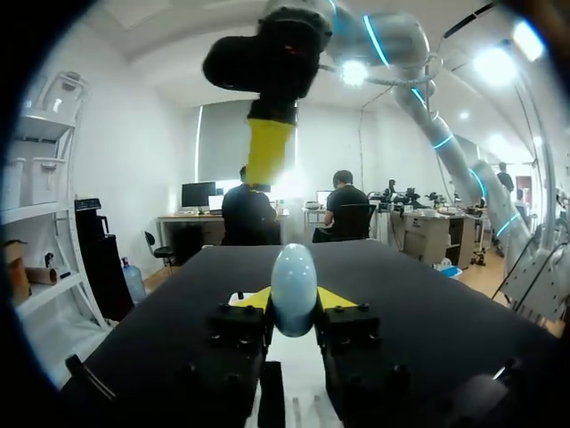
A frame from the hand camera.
what is distance of pixel 175,135 to the camera
Approximately 2.25 m.

I want to know how far pixel 164,205 is from the camera.
About 2.12 m.

Please report the distance between the lens and pixel 360,300.
The camera is 0.29 m from pixel 360,300.

Camera-wise, pixel 215,189 or pixel 317,169, which is closer?
Pixel 215,189 sits closer.

distance camera pixel 229,121
Estimated at 2.52 m.

